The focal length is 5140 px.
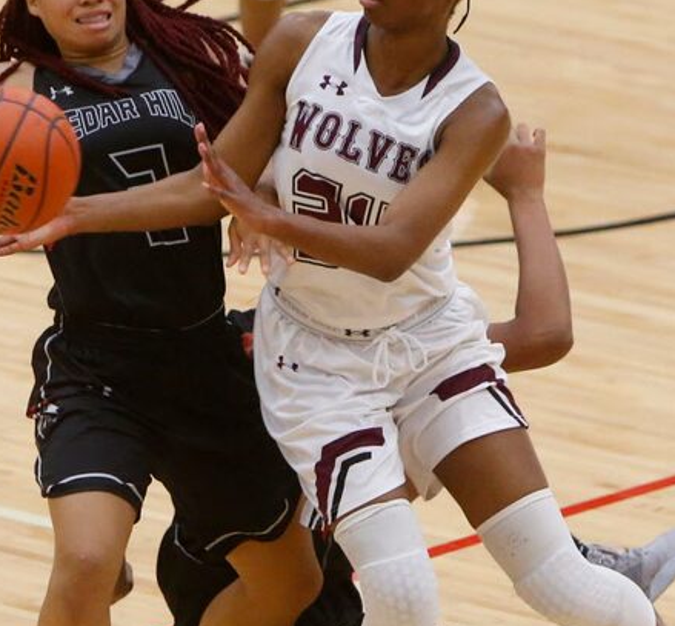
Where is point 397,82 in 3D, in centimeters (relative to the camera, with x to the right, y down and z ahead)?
(10, -40, 887)

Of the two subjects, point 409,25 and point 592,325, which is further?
point 592,325

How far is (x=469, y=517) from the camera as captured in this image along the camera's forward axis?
9.05 m

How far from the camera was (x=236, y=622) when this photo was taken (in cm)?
957

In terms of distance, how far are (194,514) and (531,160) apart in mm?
898

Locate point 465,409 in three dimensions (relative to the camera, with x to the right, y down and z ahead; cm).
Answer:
(22, 17, 900)

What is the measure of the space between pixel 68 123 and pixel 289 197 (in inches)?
18.0

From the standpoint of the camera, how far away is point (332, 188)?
8846mm

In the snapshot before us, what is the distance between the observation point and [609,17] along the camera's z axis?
21332 mm

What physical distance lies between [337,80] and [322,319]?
0.45 meters

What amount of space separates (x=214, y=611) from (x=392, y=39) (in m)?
1.36

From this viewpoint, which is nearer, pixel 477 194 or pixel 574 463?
pixel 574 463

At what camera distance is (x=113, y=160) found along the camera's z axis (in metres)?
9.13

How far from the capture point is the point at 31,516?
39.5ft

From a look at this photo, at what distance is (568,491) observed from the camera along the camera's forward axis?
12.5 meters

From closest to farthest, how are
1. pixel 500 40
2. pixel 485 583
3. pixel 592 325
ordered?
pixel 485 583, pixel 592 325, pixel 500 40

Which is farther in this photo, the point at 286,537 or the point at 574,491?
the point at 574,491

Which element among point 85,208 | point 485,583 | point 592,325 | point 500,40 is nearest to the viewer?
point 85,208

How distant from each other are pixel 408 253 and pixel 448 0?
497 millimetres

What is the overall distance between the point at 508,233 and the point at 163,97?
23.6ft

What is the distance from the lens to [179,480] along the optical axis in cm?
929

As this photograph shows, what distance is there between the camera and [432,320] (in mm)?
9095

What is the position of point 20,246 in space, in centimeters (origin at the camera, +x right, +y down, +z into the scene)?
(-51, -11, 834)
